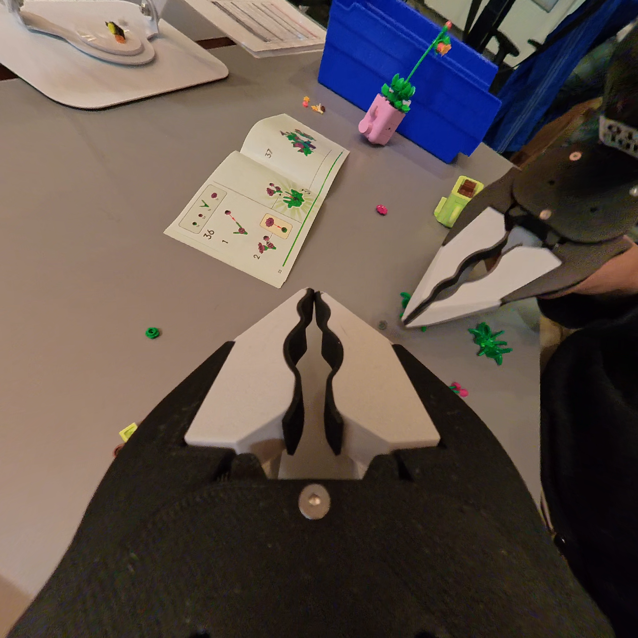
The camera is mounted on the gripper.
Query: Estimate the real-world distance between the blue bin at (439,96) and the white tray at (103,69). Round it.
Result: about 17 inches
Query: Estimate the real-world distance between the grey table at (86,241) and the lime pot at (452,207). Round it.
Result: about 15 inches
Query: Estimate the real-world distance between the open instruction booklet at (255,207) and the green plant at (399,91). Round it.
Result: about 11 inches
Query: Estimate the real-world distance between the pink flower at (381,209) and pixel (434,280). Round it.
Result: about 7 inches
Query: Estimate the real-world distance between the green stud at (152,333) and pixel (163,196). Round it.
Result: about 5 inches
